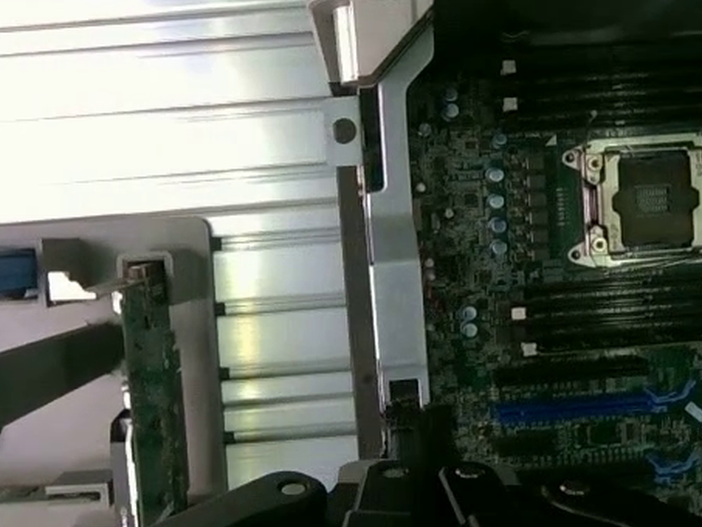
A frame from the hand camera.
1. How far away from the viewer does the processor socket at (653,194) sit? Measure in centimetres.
34.2
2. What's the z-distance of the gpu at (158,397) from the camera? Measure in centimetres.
32.3
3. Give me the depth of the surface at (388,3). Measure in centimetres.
20.0
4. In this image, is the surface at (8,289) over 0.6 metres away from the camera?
no
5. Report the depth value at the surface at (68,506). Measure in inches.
14.0
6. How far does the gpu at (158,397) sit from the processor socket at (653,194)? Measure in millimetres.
296
